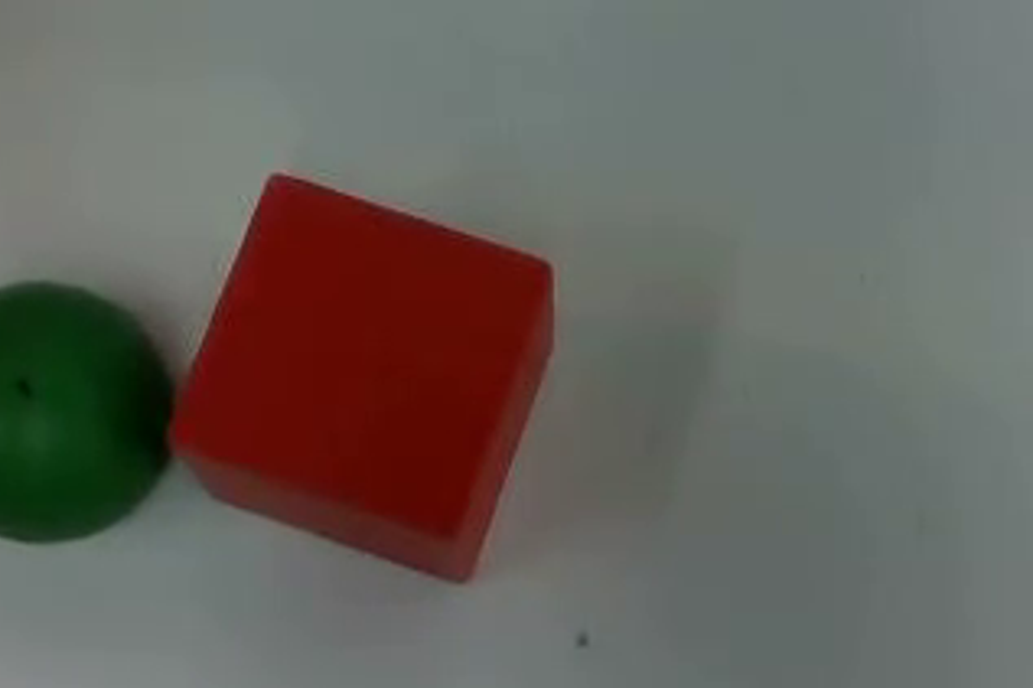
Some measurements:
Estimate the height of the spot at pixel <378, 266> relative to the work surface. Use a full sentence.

The spot at pixel <378, 266> is 49 mm above the work surface.

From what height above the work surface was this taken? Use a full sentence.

The camera is 355 mm above the work surface.

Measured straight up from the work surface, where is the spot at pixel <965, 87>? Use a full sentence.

The spot at pixel <965, 87> is 0 mm above the work surface.

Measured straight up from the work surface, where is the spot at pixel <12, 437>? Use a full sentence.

Relative to the work surface, the height of the spot at pixel <12, 437> is 40 mm.

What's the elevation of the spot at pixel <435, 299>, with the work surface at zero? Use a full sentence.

The spot at pixel <435, 299> is 49 mm above the work surface.

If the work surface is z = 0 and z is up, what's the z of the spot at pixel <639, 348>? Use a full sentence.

Relative to the work surface, the height of the spot at pixel <639, 348> is 0 mm.

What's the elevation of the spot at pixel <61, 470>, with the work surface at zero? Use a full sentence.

Measured up from the work surface, the spot at pixel <61, 470> is at 37 mm.

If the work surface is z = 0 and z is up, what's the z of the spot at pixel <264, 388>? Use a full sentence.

Relative to the work surface, the height of the spot at pixel <264, 388> is 49 mm.

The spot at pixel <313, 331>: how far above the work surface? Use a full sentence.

Relative to the work surface, the height of the spot at pixel <313, 331> is 49 mm.

